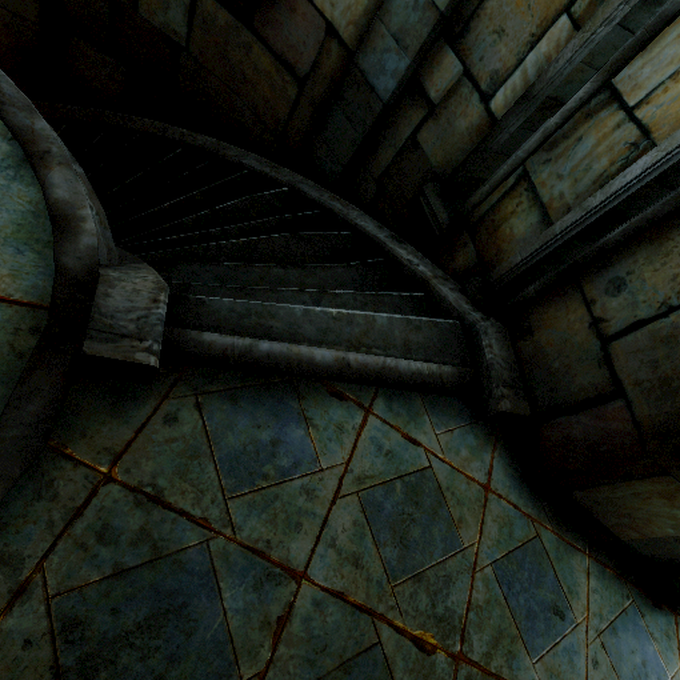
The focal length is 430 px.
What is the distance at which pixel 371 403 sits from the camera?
247 cm

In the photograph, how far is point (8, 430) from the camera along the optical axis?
5.26ft

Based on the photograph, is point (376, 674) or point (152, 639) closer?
point (152, 639)

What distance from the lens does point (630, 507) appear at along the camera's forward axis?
2441 millimetres

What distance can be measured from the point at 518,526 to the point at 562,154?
238cm

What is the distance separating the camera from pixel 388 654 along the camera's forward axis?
1.88 m

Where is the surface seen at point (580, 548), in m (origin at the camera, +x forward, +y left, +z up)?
(2.75, -1.64, -1.42)

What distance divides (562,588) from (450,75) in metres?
3.67

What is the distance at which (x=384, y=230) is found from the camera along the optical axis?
4032mm

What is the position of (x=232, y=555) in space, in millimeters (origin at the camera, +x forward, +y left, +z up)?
(1773, 453, -921)

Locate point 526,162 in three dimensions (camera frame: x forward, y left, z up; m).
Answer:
(2.98, -1.29, 1.21)

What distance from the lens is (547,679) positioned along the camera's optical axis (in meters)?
2.19

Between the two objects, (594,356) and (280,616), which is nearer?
(280,616)

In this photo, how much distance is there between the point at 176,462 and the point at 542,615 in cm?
224

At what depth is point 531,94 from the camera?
2.87m

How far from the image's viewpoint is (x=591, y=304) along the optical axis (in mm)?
2535

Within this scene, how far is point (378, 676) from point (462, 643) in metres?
0.52

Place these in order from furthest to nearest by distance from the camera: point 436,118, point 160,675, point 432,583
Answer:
point 436,118
point 432,583
point 160,675

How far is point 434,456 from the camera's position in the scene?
99.0 inches

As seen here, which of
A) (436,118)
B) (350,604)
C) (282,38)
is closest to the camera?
(350,604)

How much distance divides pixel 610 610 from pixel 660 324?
1.90 m

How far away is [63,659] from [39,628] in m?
0.13

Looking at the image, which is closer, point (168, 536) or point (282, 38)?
point (168, 536)
